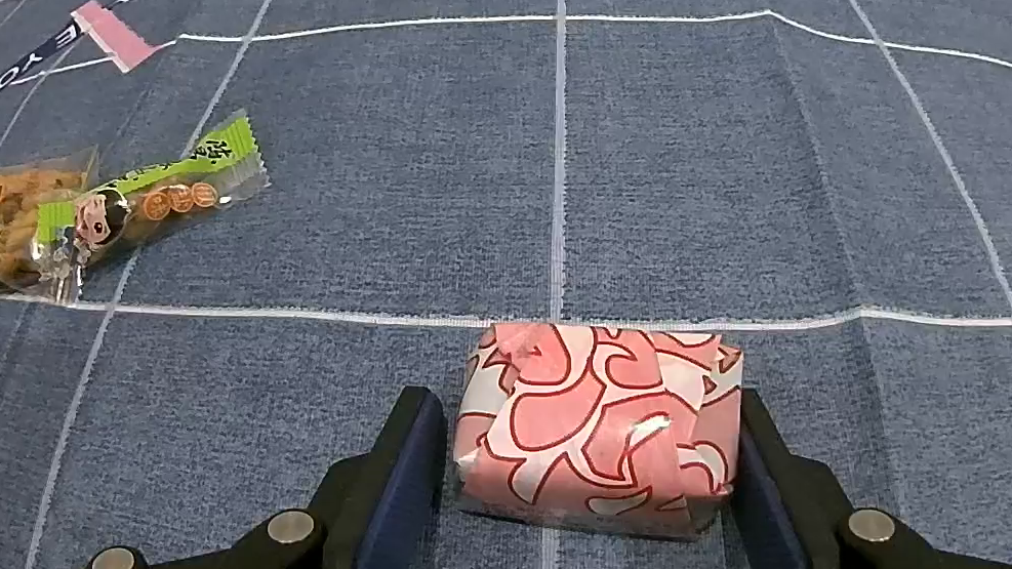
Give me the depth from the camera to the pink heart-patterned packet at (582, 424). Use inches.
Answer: 4.0 in
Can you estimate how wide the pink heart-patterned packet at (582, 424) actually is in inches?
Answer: 1.9 in
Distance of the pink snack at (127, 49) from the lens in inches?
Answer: 8.8 in
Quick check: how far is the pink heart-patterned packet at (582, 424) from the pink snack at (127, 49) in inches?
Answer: 10.4 in
